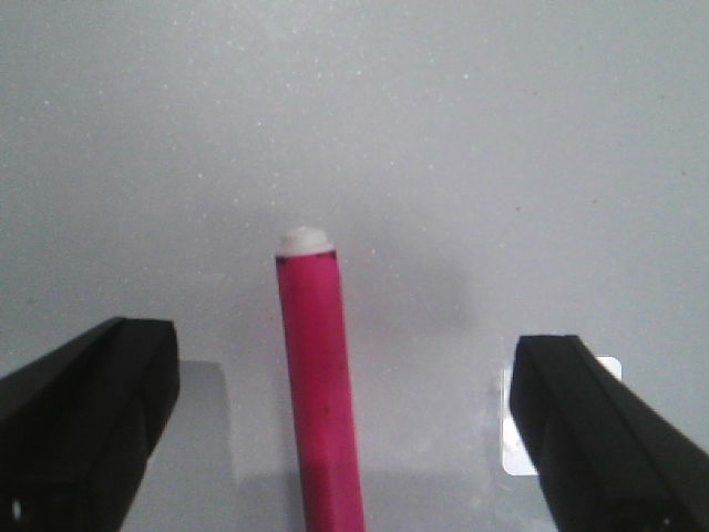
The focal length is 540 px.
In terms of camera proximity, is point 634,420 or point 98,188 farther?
point 98,188

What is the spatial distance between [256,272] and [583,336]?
0.299ft

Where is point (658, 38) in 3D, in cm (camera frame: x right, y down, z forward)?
(8.2, -5.5, 14.8)

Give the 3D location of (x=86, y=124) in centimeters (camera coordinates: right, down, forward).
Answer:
(-7.0, -3.0, 14.2)

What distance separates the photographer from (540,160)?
148 mm

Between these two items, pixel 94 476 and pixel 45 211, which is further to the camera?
pixel 45 211

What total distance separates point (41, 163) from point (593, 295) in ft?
0.495

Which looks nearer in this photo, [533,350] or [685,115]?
[533,350]

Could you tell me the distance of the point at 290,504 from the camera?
0.484 ft

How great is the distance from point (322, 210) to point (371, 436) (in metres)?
0.063

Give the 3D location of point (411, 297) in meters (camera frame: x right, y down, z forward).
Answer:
(0.015, 0.015, 0.148)

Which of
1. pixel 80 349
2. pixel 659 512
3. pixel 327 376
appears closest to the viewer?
pixel 659 512

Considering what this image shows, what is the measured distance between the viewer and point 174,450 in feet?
0.478

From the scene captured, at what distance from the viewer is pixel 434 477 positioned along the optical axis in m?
0.150

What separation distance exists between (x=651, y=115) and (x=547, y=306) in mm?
59

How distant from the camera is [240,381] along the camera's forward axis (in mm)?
146

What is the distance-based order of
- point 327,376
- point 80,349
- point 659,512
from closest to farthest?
point 659,512
point 80,349
point 327,376

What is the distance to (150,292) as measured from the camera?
0.144 metres

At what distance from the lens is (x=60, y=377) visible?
0.267ft

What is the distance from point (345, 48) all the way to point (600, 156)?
7.5 cm

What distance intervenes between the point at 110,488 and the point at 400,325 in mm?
87

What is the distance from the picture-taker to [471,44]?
146mm

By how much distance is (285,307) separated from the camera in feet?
0.450
